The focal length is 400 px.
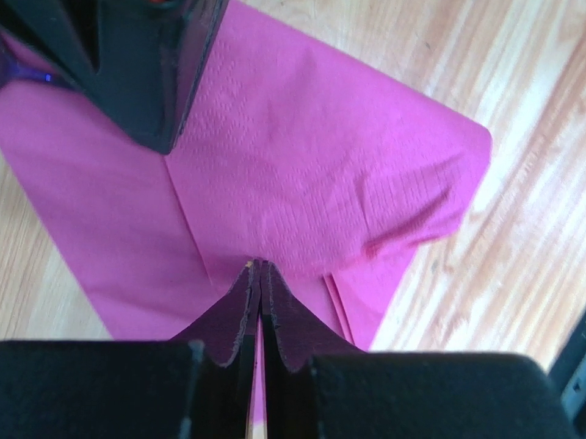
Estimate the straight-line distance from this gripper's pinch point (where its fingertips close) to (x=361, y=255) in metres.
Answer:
0.043

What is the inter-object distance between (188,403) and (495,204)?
0.172 metres

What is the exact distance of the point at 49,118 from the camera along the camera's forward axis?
0.131 meters

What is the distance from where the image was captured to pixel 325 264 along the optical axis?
0.161 meters

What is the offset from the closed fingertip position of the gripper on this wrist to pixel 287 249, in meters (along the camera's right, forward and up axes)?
(0.010, 0.008, 0.008)

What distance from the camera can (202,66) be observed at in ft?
0.365

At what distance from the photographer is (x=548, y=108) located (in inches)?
6.61

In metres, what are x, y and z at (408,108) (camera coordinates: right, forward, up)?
(0.043, 0.154, 0.042)

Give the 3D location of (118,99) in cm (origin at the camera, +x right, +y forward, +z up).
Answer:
(-4.6, 10.2, 3.2)

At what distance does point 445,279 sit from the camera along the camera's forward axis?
17.6 cm

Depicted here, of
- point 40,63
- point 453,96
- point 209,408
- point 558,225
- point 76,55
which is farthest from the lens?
point 558,225

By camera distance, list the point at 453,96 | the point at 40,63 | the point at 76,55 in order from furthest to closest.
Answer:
the point at 453,96 → the point at 40,63 → the point at 76,55

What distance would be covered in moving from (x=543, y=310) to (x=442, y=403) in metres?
0.191

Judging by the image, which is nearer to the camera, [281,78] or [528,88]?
[281,78]

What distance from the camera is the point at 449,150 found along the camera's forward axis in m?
0.160

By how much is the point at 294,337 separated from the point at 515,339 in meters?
0.153

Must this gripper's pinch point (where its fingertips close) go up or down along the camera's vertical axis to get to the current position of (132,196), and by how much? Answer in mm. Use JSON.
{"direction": "up", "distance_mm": 29}

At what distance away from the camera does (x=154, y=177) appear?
14.2 centimetres

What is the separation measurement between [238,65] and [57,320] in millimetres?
119

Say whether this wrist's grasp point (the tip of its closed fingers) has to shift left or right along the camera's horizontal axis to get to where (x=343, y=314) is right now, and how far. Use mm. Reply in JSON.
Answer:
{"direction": "right", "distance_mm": 33}

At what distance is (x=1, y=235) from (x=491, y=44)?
0.650ft

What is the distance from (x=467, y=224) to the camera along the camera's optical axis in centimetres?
17.2

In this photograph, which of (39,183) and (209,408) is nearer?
(209,408)

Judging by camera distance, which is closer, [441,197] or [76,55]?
[76,55]

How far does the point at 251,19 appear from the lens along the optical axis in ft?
0.450

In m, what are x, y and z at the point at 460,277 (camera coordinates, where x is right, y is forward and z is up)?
(0.072, 0.177, -0.025)

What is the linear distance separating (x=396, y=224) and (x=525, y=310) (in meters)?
0.080
